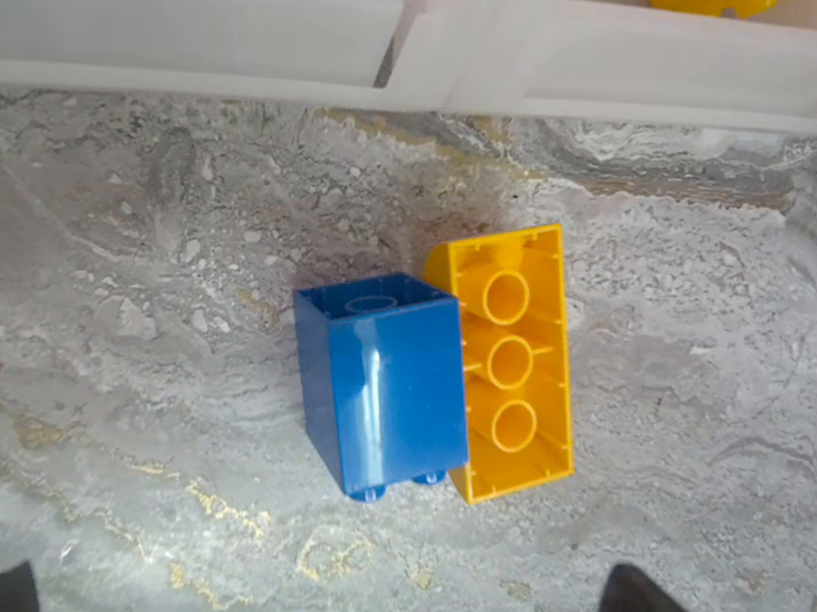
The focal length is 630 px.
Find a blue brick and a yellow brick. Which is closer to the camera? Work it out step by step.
Blue brick: pixel (384, 384), depth ≈ 14.2 cm
Yellow brick: pixel (511, 366), depth ≈ 16.4 cm
Depths: 14.2 < 16.4
Closer: blue brick
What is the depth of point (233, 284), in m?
0.16
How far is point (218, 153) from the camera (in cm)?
15.7
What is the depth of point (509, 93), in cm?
13.7
